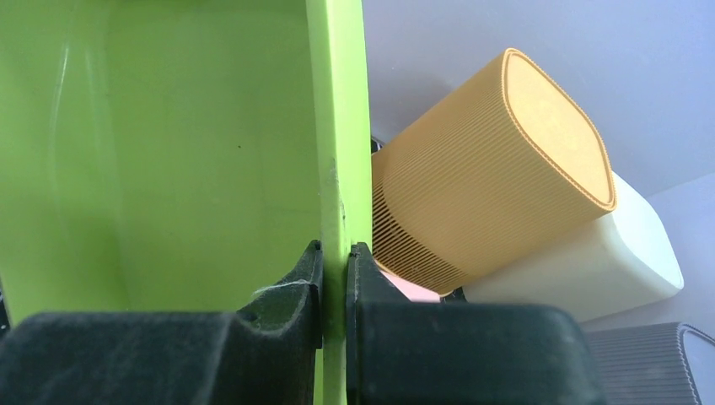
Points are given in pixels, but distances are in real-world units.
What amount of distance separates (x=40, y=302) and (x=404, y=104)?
564mm

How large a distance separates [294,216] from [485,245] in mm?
326

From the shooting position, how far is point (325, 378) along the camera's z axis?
99mm

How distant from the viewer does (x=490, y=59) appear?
1.859 ft

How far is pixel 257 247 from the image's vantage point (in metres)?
0.241

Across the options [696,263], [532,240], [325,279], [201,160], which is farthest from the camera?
[696,263]

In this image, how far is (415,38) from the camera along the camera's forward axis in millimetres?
567

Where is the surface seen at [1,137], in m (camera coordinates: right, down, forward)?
(-0.239, -0.046, 0.243)

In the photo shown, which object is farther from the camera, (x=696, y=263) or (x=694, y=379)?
(x=696, y=263)

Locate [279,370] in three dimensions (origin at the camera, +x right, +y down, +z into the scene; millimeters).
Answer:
(-11, 24, 52)

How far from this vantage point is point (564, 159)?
39.2cm

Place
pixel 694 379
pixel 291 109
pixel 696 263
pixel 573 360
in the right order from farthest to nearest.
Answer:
pixel 696 263
pixel 694 379
pixel 291 109
pixel 573 360

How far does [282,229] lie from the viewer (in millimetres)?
230

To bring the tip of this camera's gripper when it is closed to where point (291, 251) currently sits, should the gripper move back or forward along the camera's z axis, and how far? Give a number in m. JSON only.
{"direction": "forward", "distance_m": 0.080}

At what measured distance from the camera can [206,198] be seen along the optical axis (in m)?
0.254

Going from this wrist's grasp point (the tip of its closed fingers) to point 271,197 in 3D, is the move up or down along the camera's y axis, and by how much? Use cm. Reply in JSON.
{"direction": "up", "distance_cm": 2.3}

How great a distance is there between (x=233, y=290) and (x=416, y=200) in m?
0.277

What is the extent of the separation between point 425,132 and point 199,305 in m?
0.340

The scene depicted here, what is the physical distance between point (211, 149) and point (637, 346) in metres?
0.448

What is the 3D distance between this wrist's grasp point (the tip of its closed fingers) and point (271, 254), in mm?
101

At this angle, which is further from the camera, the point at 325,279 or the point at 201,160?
the point at 201,160

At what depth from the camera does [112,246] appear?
11.76 inches

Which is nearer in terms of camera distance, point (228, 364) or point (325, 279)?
point (228, 364)

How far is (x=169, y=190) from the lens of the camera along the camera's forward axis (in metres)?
0.268

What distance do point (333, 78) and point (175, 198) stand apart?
0.201m

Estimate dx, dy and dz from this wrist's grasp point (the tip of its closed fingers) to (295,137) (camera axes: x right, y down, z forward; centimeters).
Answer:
(-2.9, -5.8, 6.6)

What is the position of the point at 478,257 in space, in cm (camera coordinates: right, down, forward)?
(16.3, 7.0, 49.5)
